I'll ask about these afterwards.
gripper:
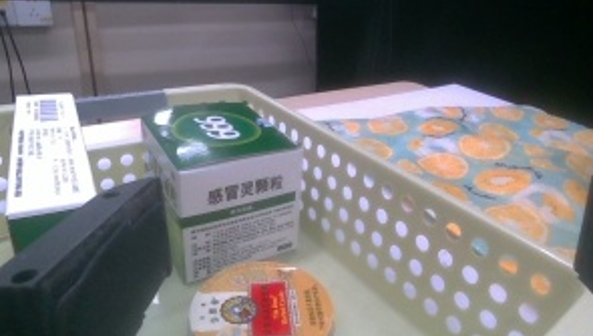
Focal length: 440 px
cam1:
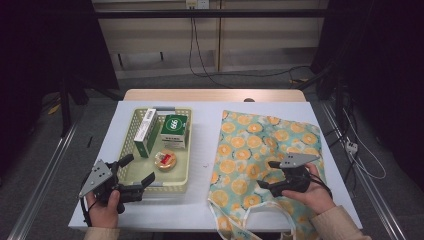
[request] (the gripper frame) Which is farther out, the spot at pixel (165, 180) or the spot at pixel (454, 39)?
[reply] The spot at pixel (454, 39)
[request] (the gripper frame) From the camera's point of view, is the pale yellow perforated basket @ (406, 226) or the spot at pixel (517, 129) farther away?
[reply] The spot at pixel (517, 129)
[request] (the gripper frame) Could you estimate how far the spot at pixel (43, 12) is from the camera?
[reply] About 130.2 centimetres
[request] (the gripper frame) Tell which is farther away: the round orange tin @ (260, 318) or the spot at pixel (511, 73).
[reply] The spot at pixel (511, 73)
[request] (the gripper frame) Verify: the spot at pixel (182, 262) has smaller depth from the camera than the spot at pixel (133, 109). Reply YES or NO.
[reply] YES
